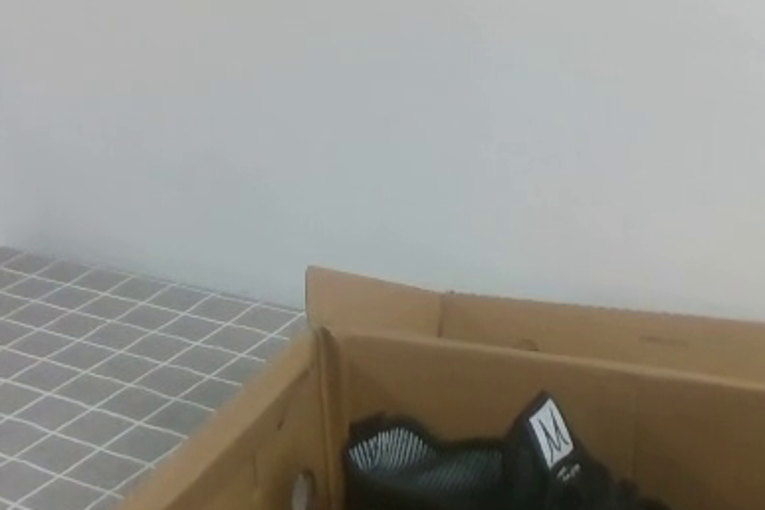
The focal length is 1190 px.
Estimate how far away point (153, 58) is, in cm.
93.7
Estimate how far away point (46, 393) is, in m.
0.903
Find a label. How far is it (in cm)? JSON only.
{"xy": [549, 431], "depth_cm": 57.2}
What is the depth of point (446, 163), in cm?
83.0
